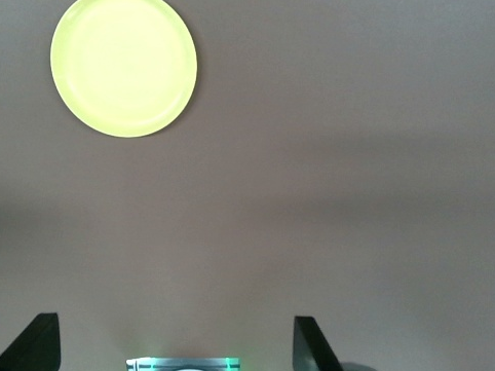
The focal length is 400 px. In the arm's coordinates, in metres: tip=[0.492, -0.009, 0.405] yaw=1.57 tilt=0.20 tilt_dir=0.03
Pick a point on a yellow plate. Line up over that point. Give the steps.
Yellow plate: at (123, 48)
Going straight down, the gripper lands at: (194, 134)
Error right in the image: about -0.088 m
Error up in the image: about 0.114 m
Image right, in the arm's axes = (cos(yaw), sin(yaw)) = (cos(1.57), sin(1.57)) = (0.001, 1.000)
Image up, in the arm's axes = (-sin(yaw), cos(yaw)) = (-1.000, 0.001)
Move = error right * image right + error up * image up = -0.088 * (0.001, 1.000) + 0.114 * (-1.000, 0.001) = (-0.114, -0.088) m
New position = tip + move = (0.492, -0.009) + (-0.114, -0.088) = (0.378, -0.097) m
Length of the move = sqrt((-0.114)^2 + (-0.088)^2) = 0.144 m
Lined up before moving (within 0.02 m)? 0.144 >= 0.02, so no
